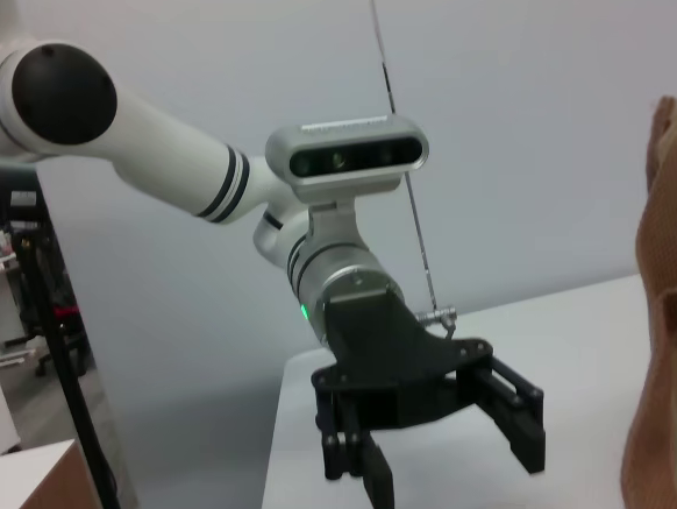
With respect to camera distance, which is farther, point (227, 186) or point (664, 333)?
point (227, 186)

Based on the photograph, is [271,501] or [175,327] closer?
[271,501]

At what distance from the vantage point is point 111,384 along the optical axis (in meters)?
0.91

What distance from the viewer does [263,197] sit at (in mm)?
596

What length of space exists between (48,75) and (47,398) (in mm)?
3118

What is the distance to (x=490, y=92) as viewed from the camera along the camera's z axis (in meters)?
0.81

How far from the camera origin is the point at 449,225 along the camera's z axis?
849mm

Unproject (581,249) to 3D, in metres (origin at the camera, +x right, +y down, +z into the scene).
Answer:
(0.295, -0.006, 0.853)

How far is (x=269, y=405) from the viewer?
0.91 metres

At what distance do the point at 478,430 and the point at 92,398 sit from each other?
2.68m

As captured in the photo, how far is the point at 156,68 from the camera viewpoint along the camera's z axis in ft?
2.69

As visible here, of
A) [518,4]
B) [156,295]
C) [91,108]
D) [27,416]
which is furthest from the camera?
[27,416]

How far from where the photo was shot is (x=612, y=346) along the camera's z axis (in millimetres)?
707

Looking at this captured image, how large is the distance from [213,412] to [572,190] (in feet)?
1.73

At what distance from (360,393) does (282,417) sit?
355mm

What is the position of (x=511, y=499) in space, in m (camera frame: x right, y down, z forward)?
(0.126, 0.178, 0.512)

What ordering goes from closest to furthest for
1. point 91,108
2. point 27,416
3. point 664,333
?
point 664,333
point 91,108
point 27,416

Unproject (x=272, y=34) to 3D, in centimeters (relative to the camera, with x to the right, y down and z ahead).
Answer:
(-7.4, -25.0, 80.7)

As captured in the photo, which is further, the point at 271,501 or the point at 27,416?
the point at 27,416

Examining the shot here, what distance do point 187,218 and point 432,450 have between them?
1.387 feet

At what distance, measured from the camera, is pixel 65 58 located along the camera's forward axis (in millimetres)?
460

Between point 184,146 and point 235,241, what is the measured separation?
33.0 cm

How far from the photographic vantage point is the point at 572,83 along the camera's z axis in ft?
2.65
